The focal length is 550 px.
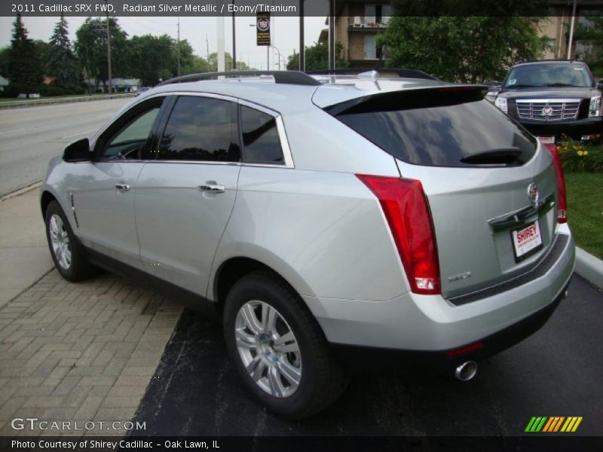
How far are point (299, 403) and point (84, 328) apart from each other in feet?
6.80

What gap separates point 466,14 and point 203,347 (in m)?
24.3

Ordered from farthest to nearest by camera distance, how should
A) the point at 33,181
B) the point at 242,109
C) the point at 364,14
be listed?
the point at 364,14, the point at 33,181, the point at 242,109

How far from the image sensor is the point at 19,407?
10.1 ft

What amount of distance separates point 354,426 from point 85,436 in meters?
1.40

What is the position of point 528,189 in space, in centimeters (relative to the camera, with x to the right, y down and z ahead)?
(115, -18, 276)

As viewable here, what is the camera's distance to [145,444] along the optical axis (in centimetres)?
278

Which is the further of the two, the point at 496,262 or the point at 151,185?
the point at 151,185

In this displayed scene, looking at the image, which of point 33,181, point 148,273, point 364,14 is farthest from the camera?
point 364,14

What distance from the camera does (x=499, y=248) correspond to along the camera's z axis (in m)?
2.60

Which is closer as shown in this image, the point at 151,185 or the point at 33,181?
the point at 151,185

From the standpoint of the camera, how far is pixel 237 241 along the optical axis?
2852mm

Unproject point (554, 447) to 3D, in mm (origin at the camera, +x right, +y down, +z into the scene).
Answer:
(1250, 1094, 2705)

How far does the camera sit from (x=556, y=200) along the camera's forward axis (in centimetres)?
325

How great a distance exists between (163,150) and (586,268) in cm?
389

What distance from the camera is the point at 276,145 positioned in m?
2.89

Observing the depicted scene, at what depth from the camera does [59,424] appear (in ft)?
9.56

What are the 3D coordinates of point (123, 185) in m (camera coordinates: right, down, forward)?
(-1.25, -0.28, 3.84)

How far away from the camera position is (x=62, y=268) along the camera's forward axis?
5.09 m

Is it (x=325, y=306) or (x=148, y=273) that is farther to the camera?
(x=148, y=273)

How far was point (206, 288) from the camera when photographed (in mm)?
3221

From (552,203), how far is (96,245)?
3314 millimetres

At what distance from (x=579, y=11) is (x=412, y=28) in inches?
1258
